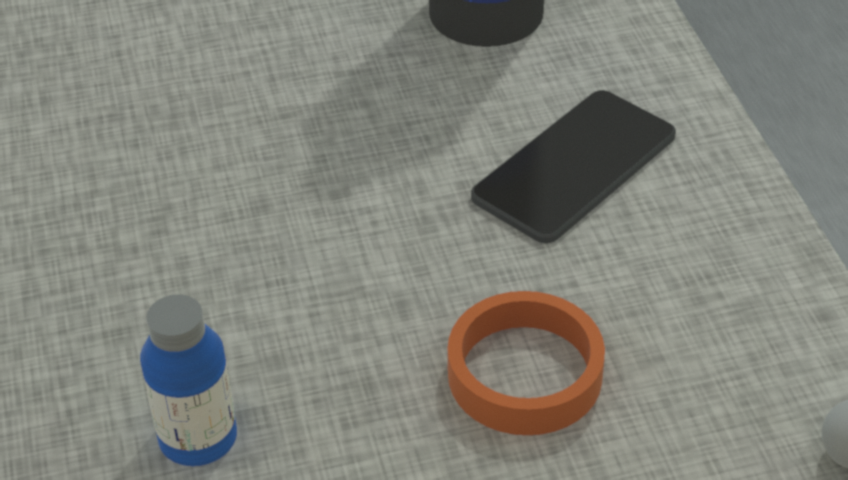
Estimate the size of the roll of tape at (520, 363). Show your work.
Actual span ≈ 9.1 cm
Endpoints: (448, 363), (603, 363)
Span in pixels = 603 − 448 = 155 px
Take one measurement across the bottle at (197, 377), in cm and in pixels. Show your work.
Actual span ≈ 4.5 cm
Endpoints: (146, 388), (227, 372)
Span in pixels = √((227 − 146)² + (388 − 372)²) = 83 px
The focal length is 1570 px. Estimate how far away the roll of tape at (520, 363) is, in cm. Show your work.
Distance = focal length × actual span / span in pixels = 1570 × 9.1 / 155 = 92.2 cm
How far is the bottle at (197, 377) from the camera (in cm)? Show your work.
Distance = focal length × actual span / span in pixels = 1570 × 4.5 / 83 = 85.1 cm
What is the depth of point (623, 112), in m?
1.101
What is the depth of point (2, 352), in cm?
96.4
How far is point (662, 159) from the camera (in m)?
1.078
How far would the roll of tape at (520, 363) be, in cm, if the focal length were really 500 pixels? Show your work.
Distance = focal length × actual span / span in pixels = 500 × 9.1 / 155 = 29.4 cm
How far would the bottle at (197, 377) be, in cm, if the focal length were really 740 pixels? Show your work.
Distance = focal length × actual span / span in pixels = 740 × 4.5 / 83 = 40.1 cm
